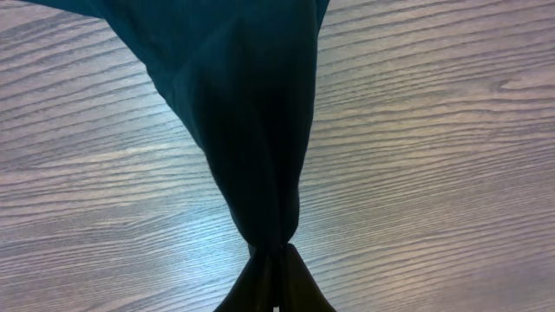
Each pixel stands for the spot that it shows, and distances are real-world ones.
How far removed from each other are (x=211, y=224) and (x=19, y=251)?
7.40 inches

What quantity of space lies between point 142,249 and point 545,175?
45.3 cm

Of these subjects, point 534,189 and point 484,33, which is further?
point 534,189

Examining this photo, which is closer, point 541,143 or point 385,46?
point 385,46

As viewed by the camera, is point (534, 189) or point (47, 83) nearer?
point (47, 83)

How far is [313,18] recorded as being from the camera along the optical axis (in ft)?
0.770

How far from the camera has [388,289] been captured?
0.346 m

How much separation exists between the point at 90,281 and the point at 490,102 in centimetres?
45.3

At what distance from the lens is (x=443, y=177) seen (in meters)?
0.304

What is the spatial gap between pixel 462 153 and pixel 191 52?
0.289m

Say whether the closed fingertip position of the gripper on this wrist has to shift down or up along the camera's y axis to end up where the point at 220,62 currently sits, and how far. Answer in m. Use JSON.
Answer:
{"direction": "up", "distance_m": 0.111}

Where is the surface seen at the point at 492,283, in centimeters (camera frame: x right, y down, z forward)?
(28.5, 16.9, 36.4)

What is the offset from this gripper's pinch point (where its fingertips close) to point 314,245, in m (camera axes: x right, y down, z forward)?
(0.044, 0.066, 0.217)

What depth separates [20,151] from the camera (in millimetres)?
245

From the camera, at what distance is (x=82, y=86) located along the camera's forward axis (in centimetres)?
23.4

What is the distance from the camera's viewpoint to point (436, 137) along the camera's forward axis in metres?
0.287

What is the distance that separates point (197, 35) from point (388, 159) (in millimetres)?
216

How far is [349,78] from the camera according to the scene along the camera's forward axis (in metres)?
0.257

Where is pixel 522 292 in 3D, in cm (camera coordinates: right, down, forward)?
(33.3, 18.5, 37.6)

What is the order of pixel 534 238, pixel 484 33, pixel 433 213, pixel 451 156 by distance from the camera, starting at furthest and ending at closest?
1. pixel 534 238
2. pixel 433 213
3. pixel 451 156
4. pixel 484 33

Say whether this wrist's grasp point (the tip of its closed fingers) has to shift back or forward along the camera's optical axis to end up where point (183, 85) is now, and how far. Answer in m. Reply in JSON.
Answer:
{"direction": "forward", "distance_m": 0.140}

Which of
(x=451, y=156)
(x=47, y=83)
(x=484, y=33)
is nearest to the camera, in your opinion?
(x=47, y=83)

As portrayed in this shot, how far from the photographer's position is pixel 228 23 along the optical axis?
9.06 inches

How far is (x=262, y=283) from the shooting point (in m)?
0.065

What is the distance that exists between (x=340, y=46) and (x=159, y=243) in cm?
26.1

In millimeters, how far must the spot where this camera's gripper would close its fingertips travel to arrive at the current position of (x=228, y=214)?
200

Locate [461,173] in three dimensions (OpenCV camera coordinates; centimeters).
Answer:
(20.4, 2.1, 30.5)
